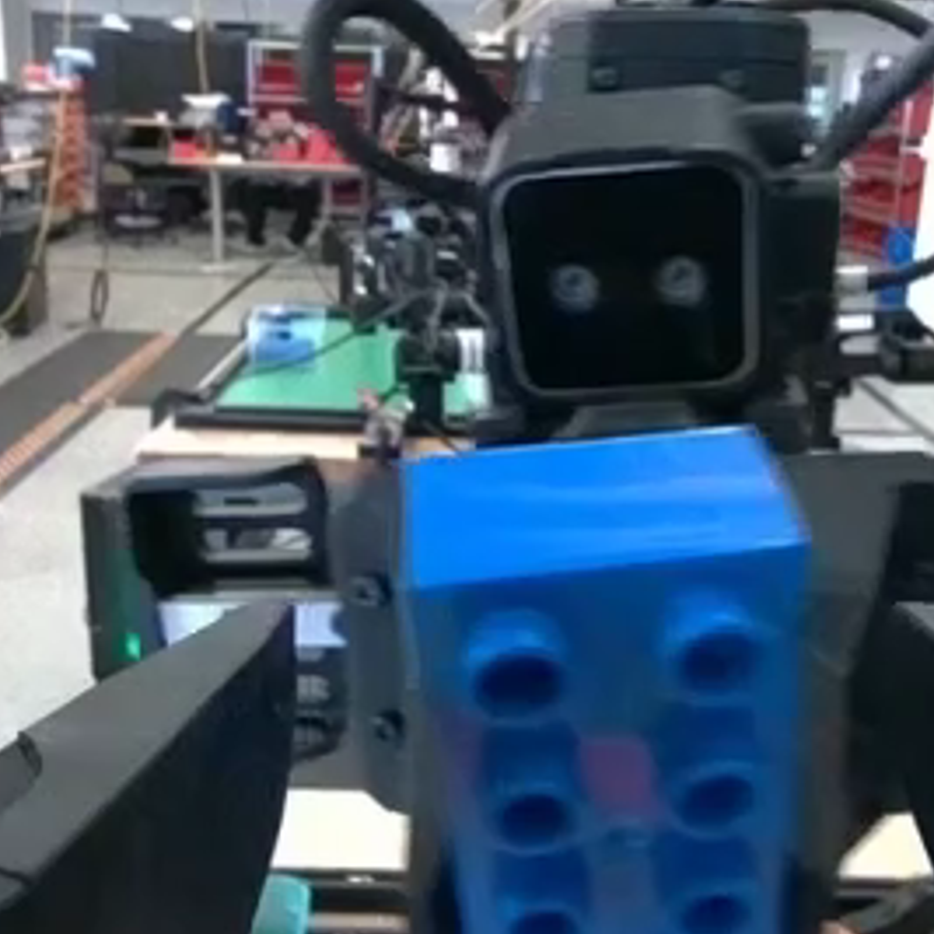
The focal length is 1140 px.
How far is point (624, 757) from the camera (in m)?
0.11
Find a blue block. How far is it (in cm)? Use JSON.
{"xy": [599, 711], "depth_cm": 10.5}
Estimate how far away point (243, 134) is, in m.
6.37
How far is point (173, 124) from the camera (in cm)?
626.4
